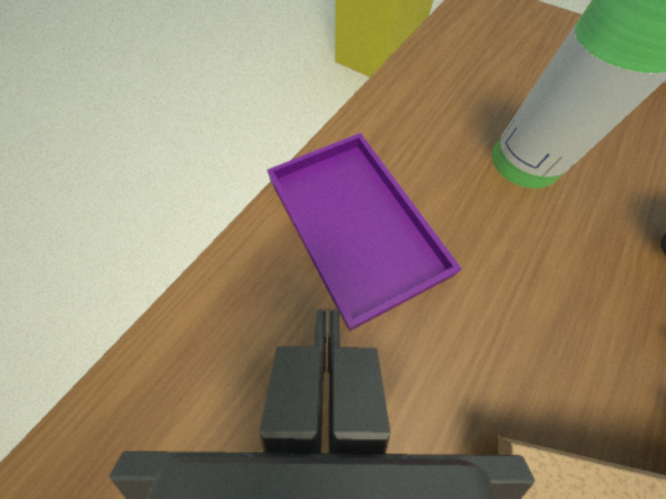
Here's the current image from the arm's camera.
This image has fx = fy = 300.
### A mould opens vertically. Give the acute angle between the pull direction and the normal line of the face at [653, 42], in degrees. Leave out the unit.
90

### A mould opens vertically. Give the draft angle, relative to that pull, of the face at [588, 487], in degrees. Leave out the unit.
71

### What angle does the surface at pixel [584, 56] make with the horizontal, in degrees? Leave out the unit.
90

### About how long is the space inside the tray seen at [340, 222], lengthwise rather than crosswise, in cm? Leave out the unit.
12.9

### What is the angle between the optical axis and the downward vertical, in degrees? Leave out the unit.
25

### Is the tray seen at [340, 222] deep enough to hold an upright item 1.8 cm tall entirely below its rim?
no

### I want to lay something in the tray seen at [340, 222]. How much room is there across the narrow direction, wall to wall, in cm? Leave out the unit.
7.6

